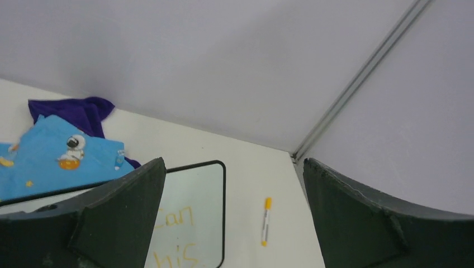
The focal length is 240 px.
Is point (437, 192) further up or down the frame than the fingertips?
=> down
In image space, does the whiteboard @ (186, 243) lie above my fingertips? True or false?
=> false
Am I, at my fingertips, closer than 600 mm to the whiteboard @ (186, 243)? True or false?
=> true
